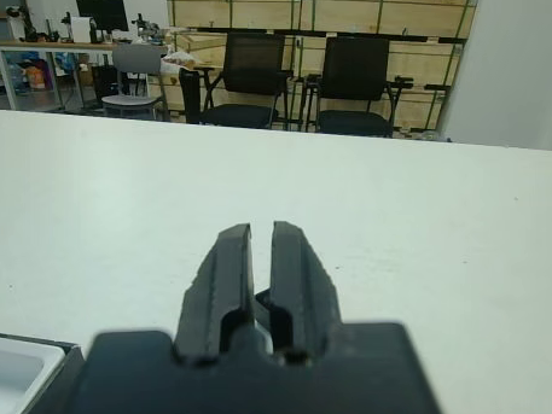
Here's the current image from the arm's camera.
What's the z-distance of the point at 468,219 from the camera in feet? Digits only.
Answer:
1
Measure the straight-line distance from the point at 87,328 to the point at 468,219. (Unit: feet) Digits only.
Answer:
1
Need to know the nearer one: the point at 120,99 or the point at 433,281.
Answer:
point at 433,281
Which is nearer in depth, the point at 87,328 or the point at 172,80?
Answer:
point at 87,328
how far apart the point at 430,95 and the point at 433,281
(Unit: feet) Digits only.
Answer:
9
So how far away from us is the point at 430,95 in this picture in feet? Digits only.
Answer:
9
